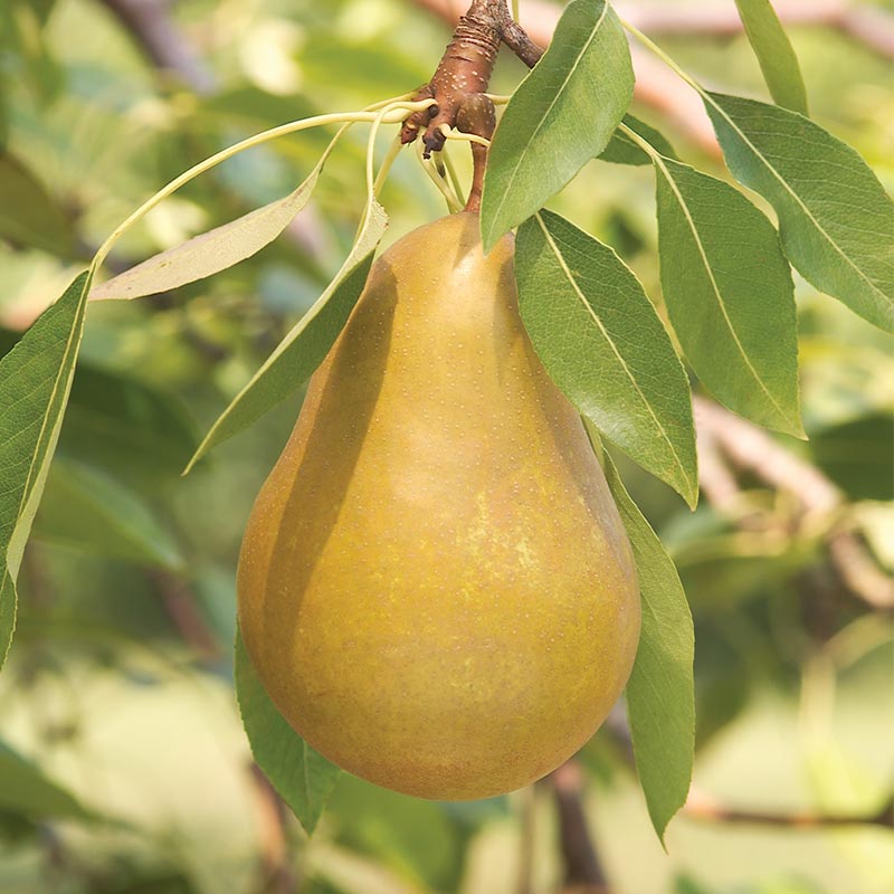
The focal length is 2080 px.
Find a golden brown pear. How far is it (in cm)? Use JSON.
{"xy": [439, 543], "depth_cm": 34.9}
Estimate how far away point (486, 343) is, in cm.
37.1
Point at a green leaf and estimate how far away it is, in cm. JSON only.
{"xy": [661, 668], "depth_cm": 38.3}
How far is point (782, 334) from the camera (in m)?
0.378
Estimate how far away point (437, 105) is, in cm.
37.3
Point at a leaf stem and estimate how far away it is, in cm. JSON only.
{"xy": [262, 138], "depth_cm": 36.7}
